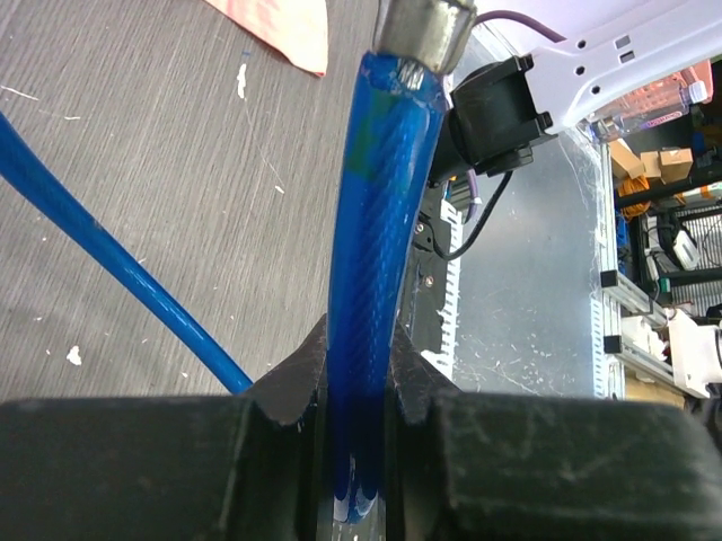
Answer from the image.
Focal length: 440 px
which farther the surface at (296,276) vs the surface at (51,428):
The surface at (296,276)
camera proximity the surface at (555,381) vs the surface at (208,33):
The surface at (208,33)
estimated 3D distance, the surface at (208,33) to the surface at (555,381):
0.563 metres
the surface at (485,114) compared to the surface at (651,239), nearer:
The surface at (485,114)
